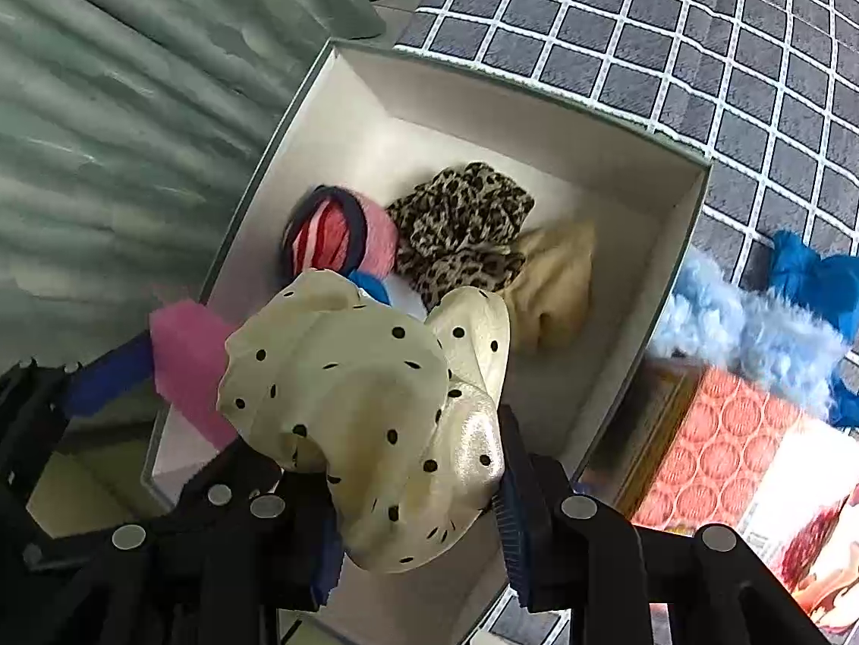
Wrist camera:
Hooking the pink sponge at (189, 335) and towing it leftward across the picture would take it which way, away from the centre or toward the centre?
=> away from the centre
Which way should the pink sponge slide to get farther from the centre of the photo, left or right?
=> left
